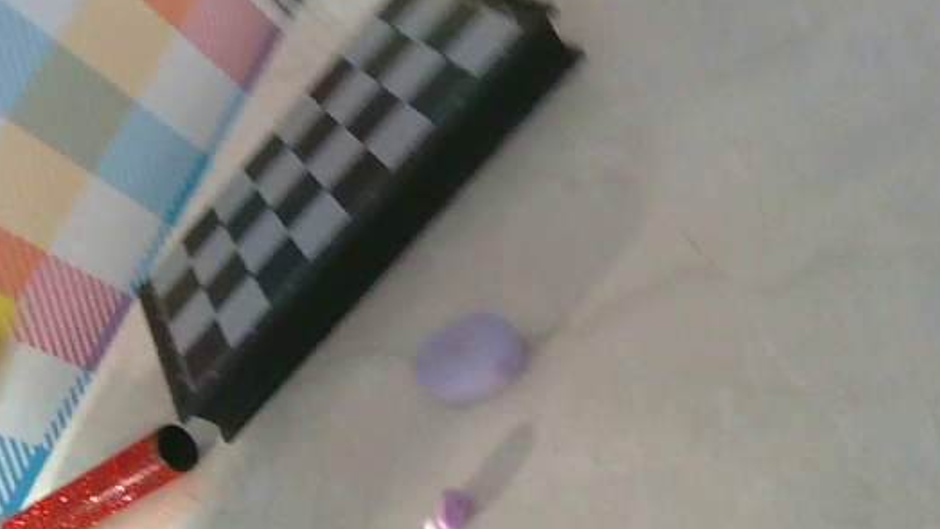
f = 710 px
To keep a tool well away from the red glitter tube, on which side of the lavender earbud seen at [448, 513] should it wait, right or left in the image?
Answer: right
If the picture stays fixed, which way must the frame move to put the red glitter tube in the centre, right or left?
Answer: left
